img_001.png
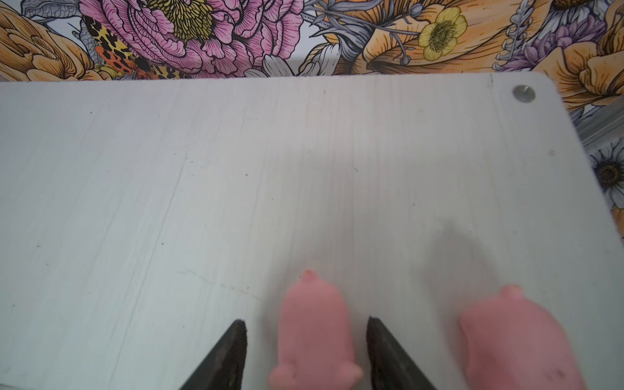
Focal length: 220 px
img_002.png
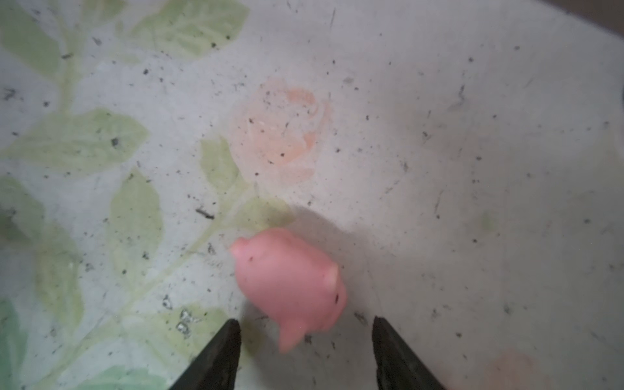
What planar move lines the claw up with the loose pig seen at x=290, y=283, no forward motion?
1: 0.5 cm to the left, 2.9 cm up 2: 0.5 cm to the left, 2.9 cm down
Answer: 1
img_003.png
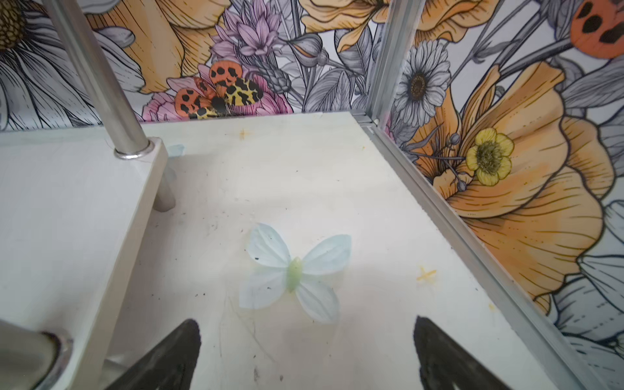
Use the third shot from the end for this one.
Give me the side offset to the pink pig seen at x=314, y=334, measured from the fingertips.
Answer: 0.4 cm to the right.
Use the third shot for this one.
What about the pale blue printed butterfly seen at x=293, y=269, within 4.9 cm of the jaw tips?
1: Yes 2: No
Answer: 2
